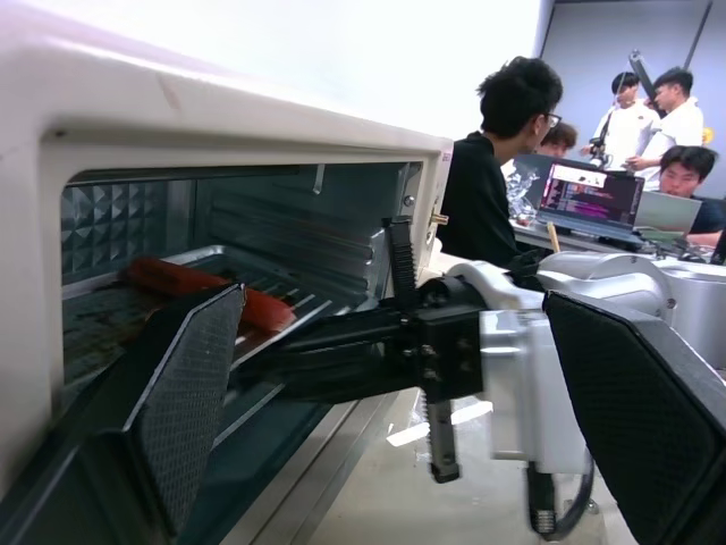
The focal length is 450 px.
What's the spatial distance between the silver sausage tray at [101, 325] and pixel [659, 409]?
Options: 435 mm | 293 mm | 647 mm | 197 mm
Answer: 293 mm
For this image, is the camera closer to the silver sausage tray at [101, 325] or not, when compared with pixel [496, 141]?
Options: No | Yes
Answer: Yes
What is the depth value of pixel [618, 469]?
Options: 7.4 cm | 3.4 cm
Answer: 7.4 cm
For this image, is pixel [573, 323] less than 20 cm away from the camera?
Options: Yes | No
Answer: Yes
